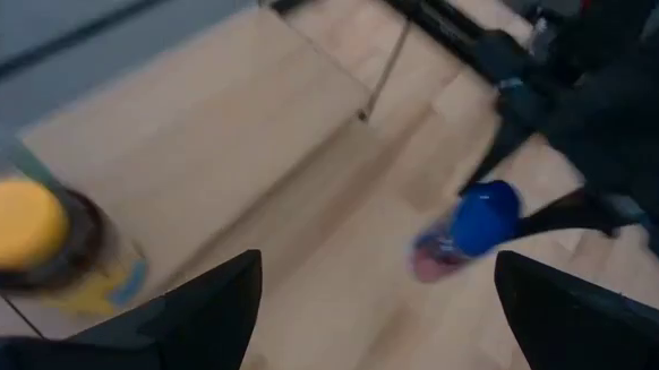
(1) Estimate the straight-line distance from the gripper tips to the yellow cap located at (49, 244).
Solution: 197 mm.
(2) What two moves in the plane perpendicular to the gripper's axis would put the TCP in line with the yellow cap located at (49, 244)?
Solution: 176 mm to the left, then 32 mm down.
